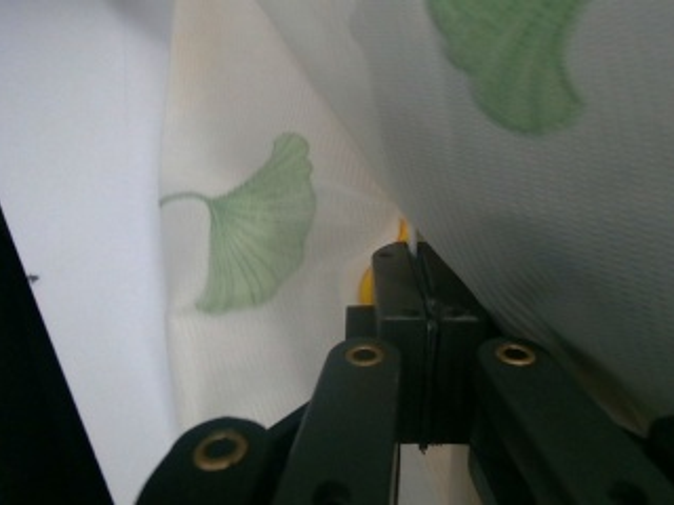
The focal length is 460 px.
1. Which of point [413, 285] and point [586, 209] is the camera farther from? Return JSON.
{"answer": "point [413, 285]"}
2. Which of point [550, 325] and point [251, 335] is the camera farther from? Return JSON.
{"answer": "point [251, 335]"}
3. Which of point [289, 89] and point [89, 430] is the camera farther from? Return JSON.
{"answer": "point [289, 89]"}
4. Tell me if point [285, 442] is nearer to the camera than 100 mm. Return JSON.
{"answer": true}
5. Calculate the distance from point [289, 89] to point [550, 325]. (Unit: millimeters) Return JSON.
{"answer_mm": 129}
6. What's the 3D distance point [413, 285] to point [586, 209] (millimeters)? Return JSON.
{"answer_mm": 35}
